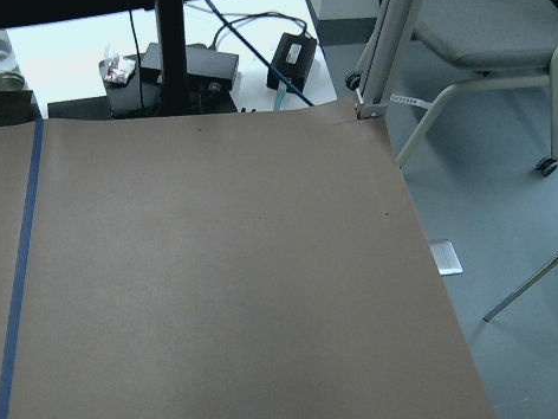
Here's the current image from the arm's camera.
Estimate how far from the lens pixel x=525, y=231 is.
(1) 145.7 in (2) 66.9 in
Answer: 2
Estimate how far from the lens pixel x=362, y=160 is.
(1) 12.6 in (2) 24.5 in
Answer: 2
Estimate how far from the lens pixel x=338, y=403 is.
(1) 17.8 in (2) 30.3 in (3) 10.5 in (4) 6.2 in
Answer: 1
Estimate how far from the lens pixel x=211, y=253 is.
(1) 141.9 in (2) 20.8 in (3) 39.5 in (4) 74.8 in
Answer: 2
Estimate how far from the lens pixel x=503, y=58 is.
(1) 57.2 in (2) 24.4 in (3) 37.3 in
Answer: 1
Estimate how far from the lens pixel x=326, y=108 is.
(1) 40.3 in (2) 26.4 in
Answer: 2
